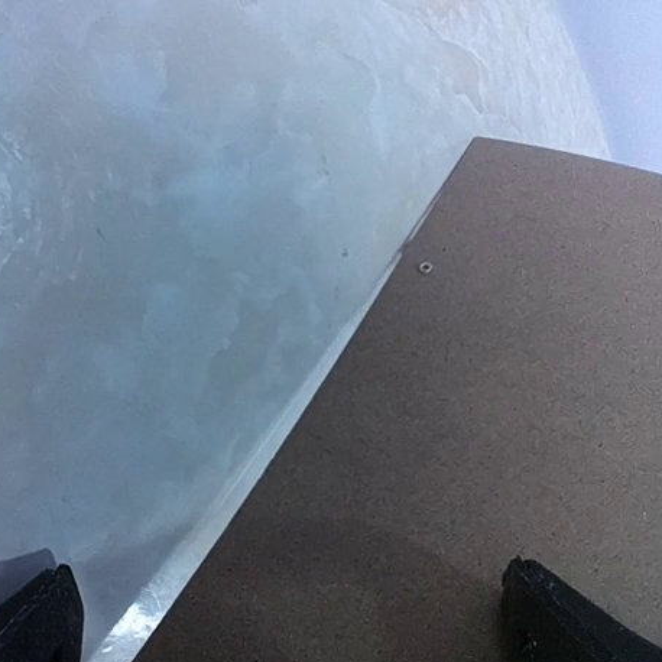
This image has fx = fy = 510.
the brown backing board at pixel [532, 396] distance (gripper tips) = 0.075 m
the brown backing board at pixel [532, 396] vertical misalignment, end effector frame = 0.025 m up
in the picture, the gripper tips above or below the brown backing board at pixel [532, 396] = below
